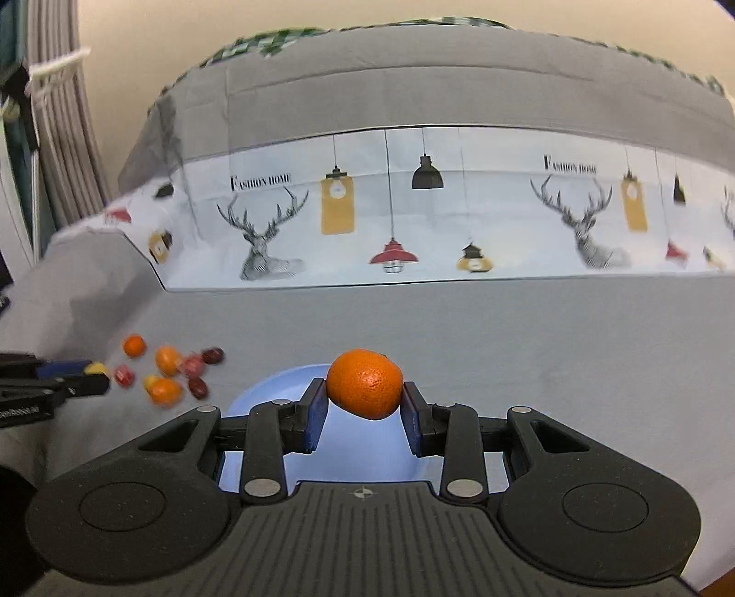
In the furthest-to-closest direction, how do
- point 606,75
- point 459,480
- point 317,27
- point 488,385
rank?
1. point 317,27
2. point 606,75
3. point 488,385
4. point 459,480

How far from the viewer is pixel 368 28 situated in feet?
1.710

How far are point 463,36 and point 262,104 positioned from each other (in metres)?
0.428

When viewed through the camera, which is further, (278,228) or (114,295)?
(278,228)

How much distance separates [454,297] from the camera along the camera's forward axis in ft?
1.623

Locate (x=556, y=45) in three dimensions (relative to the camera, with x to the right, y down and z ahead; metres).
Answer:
(0.402, -0.546, 0.474)

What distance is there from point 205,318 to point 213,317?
0.049 feet

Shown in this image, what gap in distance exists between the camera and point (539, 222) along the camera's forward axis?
56.9cm

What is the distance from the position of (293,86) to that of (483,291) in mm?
527

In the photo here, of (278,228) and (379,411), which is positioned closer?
(379,411)

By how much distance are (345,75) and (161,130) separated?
1.565 feet

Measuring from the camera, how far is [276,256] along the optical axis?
62.7 centimetres

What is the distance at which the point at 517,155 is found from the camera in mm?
561

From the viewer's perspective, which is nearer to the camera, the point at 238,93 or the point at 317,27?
the point at 238,93

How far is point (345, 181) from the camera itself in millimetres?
616

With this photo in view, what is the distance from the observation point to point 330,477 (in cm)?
28.2

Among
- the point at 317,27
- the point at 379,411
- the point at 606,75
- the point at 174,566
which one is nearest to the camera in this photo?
the point at 174,566

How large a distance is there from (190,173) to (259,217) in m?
0.195

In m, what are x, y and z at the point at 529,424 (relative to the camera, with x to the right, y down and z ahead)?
(0.044, 0.031, 0.080)

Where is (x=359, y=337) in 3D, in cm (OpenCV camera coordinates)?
(-0.5, 3.9, 44.8)

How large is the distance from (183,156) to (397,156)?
0.449m

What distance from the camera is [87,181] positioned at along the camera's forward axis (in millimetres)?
794

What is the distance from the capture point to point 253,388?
0.351 meters
